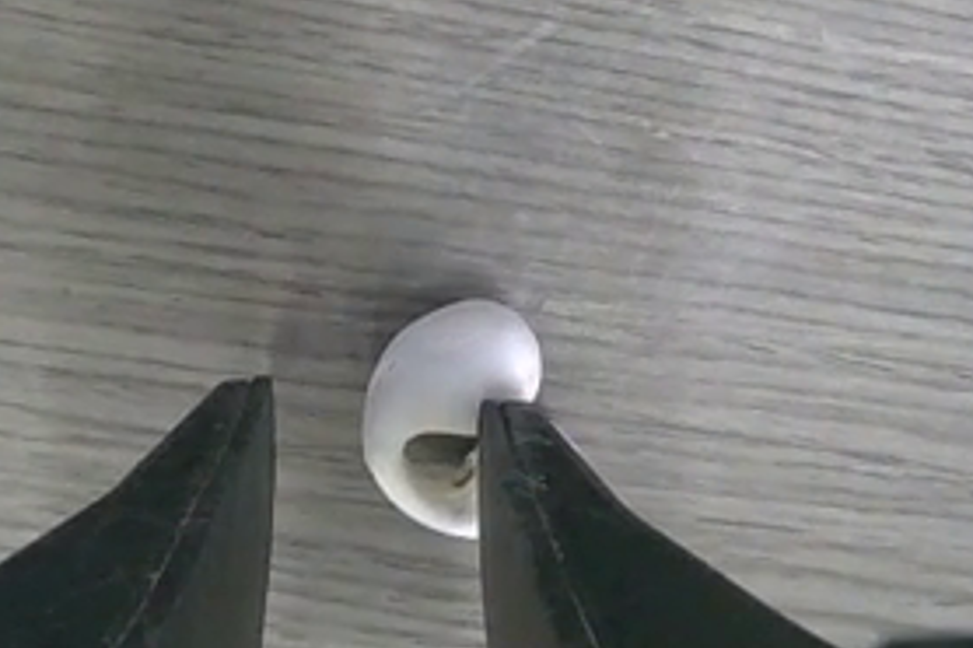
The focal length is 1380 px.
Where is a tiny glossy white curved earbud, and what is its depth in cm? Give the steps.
Position in the image: (470, 355)
Edge pixels: (401, 508), (490, 302)
Size in the image = sqrt((490 - 401)^2 + (508 - 302)^2) = 224 px
True size: about 2.5 cm
Distance = focal length * true size / size in the image = 1380 * 2.5 / 224 = 15.4 cm
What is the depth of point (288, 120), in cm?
15.0
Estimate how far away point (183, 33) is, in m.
0.15
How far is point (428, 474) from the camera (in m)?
0.15
